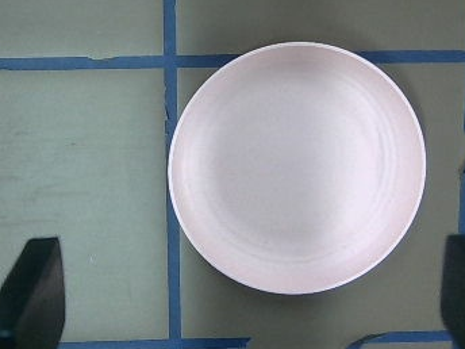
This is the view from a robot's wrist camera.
(1) How big is the sideways gap from the hand to the plate at (x=298, y=167), and which way in centimetres? Reply in plain English.
Solution: Maybe 5.5 centimeters to the right.
(2) From the camera, how far is the plate at (x=298, y=167) in centimetres? Reply in plain English.
Solution: Roughly 50.7 centimeters from the viewpoint.
